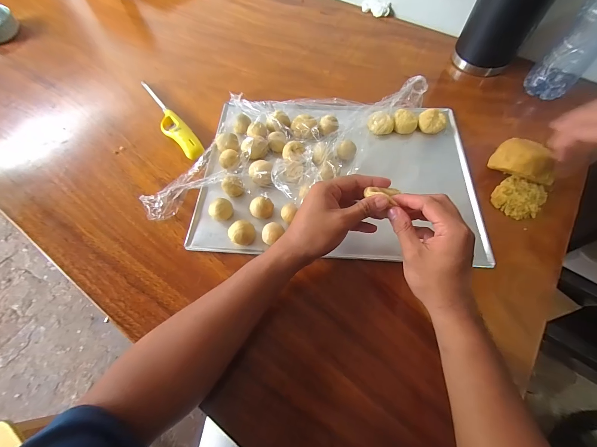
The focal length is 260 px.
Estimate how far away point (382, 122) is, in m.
0.481
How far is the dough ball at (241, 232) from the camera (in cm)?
39.6
